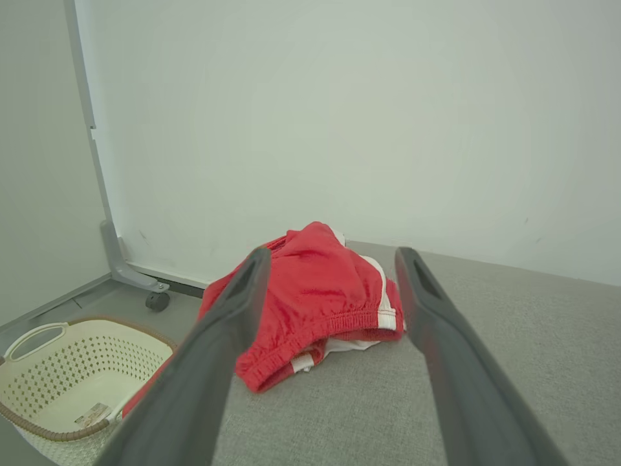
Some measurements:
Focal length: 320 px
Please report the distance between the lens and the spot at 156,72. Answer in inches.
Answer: The depth is 27.9 in.
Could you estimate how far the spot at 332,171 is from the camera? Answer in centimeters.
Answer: That's 67.5 cm.
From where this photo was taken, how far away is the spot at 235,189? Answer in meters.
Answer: It's about 0.765 m away.
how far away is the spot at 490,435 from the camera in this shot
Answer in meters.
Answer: I'd estimate 0.058 m.
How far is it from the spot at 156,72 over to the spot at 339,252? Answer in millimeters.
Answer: Somewhere around 647 mm.
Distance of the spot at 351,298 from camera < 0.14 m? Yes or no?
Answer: no
